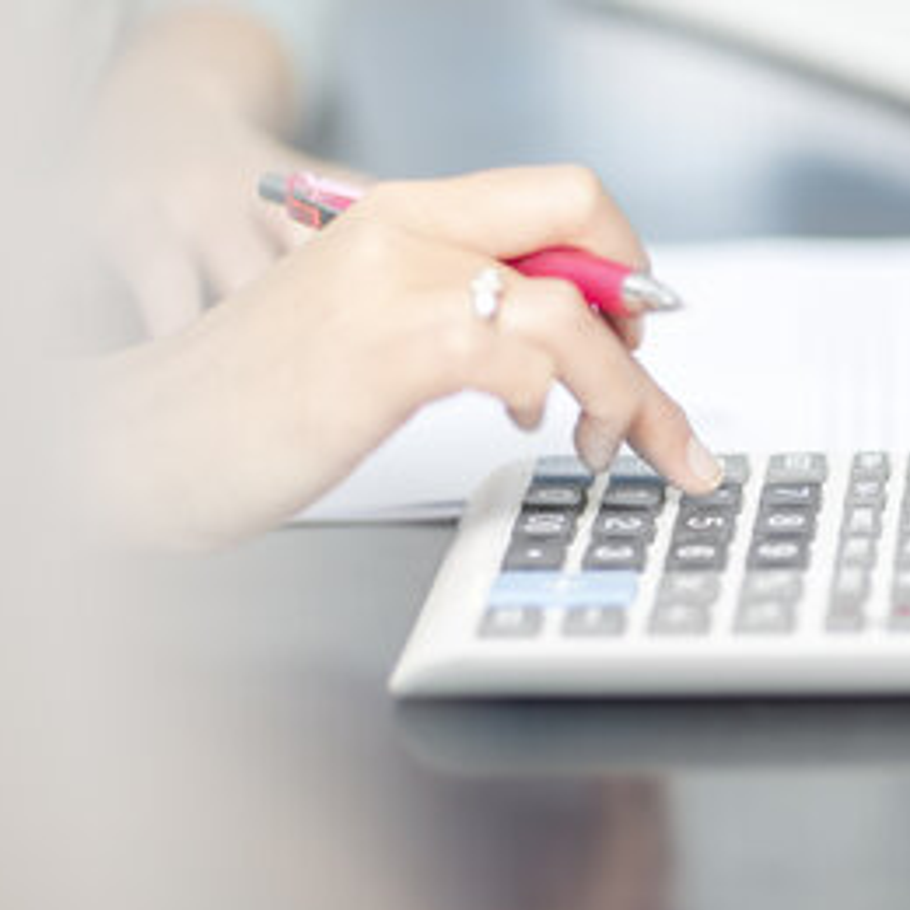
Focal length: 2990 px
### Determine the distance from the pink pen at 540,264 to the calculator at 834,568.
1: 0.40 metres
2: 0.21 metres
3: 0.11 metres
3: 0.11 metres

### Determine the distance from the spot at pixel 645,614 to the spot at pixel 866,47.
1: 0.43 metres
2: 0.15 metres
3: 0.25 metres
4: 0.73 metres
1: 0.43 metres

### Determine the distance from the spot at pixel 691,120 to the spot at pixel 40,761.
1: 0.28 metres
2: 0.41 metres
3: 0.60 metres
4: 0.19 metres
3: 0.60 metres

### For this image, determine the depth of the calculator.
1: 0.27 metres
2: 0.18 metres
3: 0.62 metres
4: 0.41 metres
3: 0.62 metres

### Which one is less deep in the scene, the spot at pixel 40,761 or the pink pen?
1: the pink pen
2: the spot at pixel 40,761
2: the spot at pixel 40,761

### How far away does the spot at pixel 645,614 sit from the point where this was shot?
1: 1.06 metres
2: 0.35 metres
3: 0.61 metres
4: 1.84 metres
3: 0.61 metres

